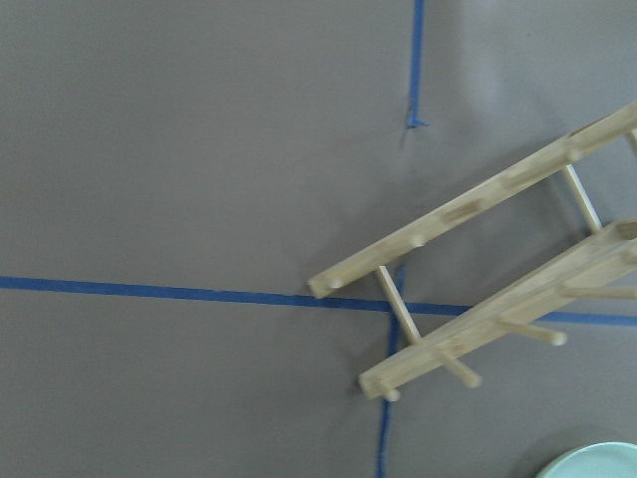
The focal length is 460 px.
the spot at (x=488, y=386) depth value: 43.0 centimeters.
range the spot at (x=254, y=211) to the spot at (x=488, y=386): 26.9 centimeters.
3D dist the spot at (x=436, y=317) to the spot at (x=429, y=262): 5.1 centimeters.
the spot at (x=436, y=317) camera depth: 42.4 centimeters.
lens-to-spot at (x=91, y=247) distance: 39.1 centimeters.
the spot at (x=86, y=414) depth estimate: 38.2 centimeters.
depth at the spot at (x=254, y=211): 41.1 centimeters.
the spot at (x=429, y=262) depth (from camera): 42.4 centimeters.
